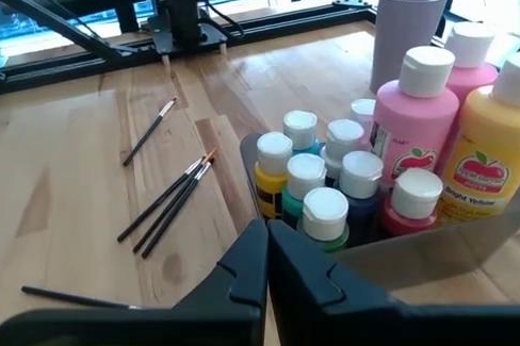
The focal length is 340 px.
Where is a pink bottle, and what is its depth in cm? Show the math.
Pixel: (417, 103)
Edges: (405, 170), (428, 46)
Apparent size = √((428 - 405)² + (170 - 46)²) = 126 px
Actual size ≈ 8.1 cm
Depth = focal length · actual size / apparent size = 340 · 8.1 / 126 = 21.9 cm
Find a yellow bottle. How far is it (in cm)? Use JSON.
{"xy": [509, 117], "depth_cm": 20.0}
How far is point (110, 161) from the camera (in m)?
0.428
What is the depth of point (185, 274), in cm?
30.2
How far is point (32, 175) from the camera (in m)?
0.421
